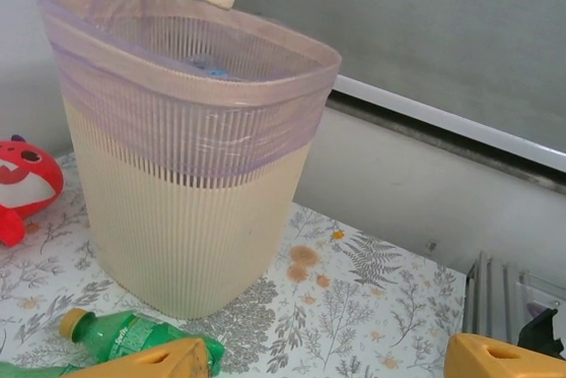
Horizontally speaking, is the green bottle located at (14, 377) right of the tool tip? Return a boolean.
false
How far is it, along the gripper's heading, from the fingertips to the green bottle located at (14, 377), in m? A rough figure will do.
approx. 0.16 m
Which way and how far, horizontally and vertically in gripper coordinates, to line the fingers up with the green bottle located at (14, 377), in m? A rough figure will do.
left by 0.25 m, down by 0.19 m
